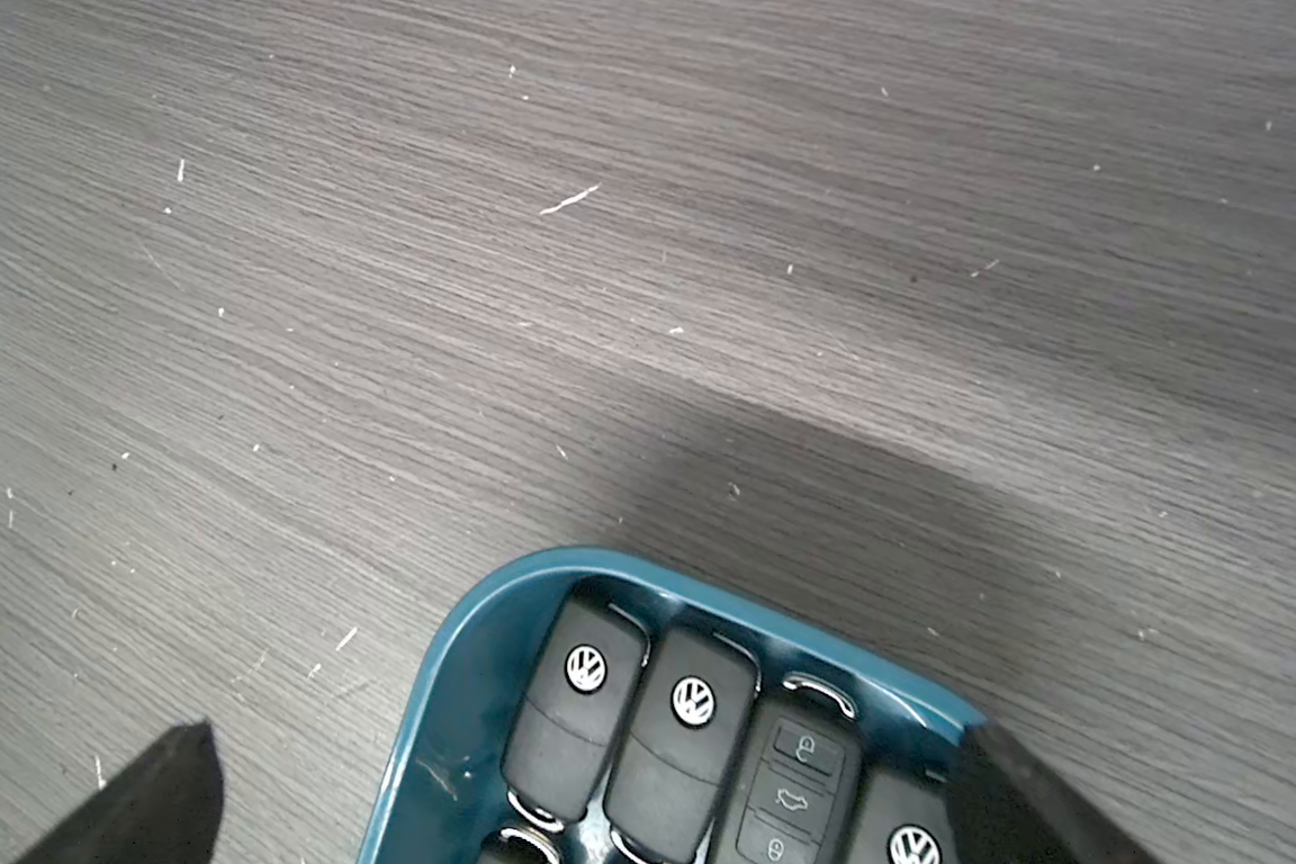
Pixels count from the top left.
The actual length of the car key @ (702, 677) is close to 5.9 cm.
Edge to edge, the car key @ (702, 677) spans 3.0 cm.
The distance from the camera to the car key @ (702, 677) comes out to 21.5 cm.
